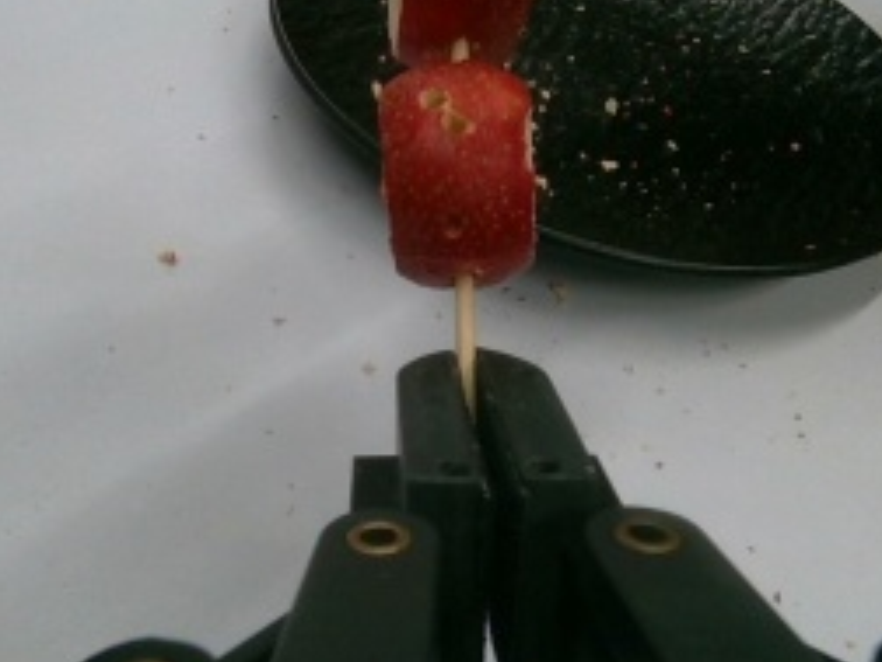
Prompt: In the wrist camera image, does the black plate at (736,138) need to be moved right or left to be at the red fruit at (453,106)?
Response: left

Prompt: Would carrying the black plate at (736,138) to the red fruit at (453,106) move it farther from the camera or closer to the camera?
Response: closer

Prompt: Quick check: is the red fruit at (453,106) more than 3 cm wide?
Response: no

